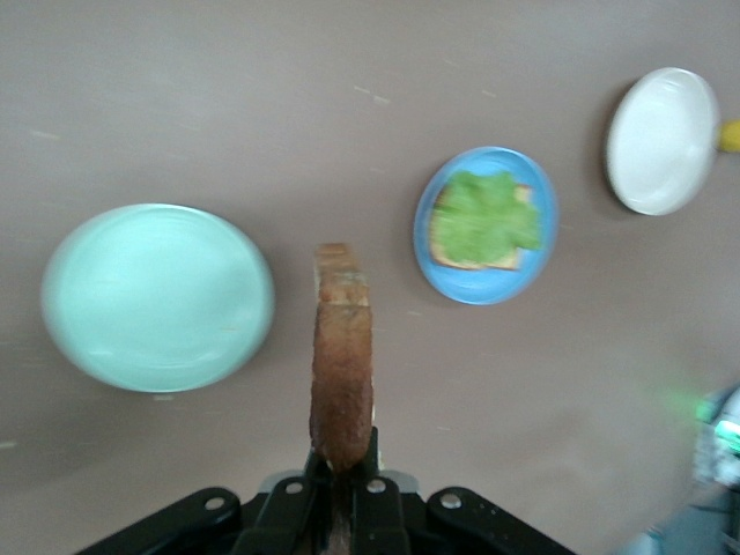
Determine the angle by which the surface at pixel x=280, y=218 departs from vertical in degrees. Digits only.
90

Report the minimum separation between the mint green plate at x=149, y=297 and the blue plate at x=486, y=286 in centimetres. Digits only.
17.3

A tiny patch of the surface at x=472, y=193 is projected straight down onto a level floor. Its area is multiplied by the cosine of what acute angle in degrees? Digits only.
12

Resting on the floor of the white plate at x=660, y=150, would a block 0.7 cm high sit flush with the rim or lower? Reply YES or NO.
YES

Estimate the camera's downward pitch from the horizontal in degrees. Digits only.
66

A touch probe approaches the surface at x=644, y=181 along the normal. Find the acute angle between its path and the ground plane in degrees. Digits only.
85

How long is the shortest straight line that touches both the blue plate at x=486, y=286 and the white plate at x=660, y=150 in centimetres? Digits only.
8.2

